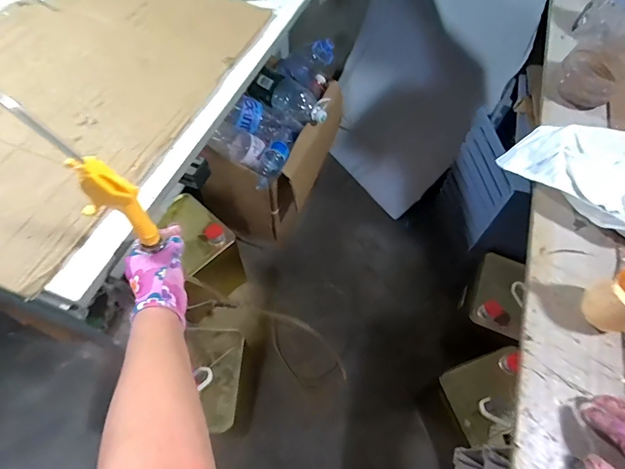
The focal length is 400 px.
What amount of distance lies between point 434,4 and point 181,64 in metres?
0.990

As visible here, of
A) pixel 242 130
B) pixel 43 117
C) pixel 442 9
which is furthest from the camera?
pixel 442 9

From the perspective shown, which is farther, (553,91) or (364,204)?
(364,204)

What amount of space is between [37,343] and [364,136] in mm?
1347

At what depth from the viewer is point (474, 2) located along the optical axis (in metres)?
1.156

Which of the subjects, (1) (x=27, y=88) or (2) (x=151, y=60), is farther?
(2) (x=151, y=60)

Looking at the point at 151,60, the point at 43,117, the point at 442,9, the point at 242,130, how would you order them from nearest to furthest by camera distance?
the point at 43,117 < the point at 151,60 < the point at 242,130 < the point at 442,9

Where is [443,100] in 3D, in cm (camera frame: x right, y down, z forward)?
(43.7, -44.6, 130.5)

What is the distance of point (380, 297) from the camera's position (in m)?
1.536

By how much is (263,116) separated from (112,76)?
20.49 inches

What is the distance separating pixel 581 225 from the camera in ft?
1.730

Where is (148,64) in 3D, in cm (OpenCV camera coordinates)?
(-28.4, -29.5, 70.8)

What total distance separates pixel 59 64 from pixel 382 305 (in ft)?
4.000

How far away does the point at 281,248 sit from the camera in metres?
1.563

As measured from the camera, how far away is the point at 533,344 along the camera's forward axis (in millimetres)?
445

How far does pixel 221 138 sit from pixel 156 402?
0.897 meters

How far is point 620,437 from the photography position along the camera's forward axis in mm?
356

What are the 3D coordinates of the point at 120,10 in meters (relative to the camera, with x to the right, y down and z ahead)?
(-0.359, -0.422, 0.770)

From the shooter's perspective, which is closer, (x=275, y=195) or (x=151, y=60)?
(x=151, y=60)

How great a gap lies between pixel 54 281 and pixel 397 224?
4.273ft

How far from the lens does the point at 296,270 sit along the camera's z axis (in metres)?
1.565

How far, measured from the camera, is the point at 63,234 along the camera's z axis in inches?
20.55

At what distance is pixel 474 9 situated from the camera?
1.174m
